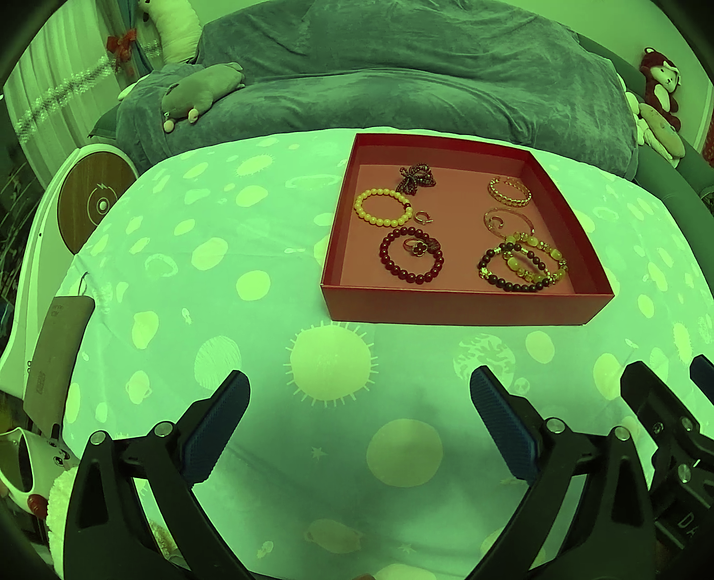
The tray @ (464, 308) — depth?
around 7.2 in
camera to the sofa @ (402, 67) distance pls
around 33.9 in
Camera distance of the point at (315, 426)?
around 6.7 in
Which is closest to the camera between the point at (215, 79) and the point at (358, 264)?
the point at (358, 264)
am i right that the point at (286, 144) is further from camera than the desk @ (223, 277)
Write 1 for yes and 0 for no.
1
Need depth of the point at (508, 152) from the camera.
around 11.6 in
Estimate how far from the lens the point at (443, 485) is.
around 5.5 in
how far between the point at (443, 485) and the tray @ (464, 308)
around 4.9 in
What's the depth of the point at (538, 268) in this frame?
around 9.1 in
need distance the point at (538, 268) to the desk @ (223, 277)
around 12.4 in
